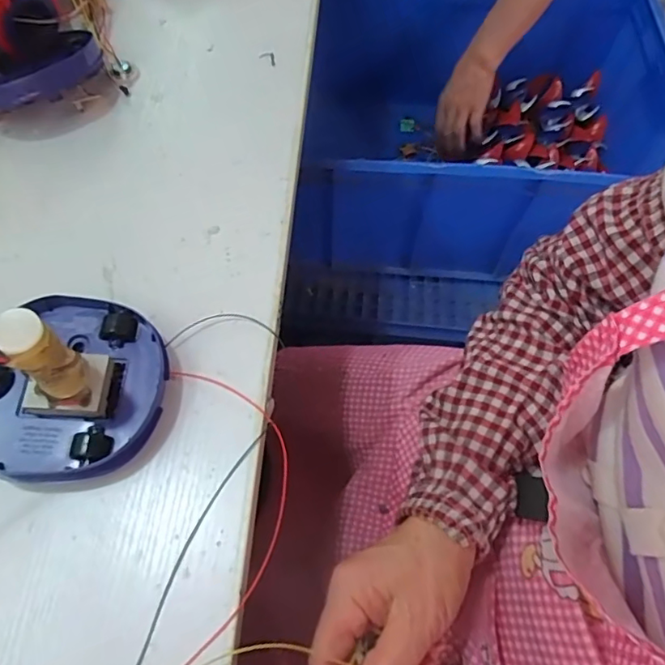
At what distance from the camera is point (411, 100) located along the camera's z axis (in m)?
0.900

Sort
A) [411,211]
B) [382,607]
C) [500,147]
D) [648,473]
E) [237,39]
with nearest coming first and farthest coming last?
1. [648,473]
2. [382,607]
3. [237,39]
4. [411,211]
5. [500,147]

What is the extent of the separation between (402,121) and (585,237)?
0.630 m

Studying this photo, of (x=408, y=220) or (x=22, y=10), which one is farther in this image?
(x=408, y=220)

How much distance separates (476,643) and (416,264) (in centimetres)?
52.6

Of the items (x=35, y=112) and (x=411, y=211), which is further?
(x=411, y=211)

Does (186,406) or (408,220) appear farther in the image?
(408,220)

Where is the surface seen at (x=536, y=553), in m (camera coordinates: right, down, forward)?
(0.122, 0.131, 0.333)

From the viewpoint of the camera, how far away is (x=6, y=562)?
285 mm

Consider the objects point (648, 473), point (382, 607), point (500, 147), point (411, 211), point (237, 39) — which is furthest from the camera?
point (500, 147)

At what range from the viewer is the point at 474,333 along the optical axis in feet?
1.328

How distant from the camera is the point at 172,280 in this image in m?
0.365

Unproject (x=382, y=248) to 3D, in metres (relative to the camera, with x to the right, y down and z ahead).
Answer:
(0.071, -0.123, 0.754)

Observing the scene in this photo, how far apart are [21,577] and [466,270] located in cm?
66.3

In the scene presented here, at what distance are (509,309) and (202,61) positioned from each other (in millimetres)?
344

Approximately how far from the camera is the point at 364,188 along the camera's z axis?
642mm

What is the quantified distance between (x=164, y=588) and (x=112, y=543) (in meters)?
0.037

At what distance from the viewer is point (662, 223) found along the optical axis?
1.002 feet

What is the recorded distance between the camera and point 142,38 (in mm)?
469

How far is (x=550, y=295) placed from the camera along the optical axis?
1.219 feet

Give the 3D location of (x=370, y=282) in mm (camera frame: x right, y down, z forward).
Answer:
(56, -78, 795)

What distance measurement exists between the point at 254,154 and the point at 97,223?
0.131 meters

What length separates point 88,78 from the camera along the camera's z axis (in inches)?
16.87
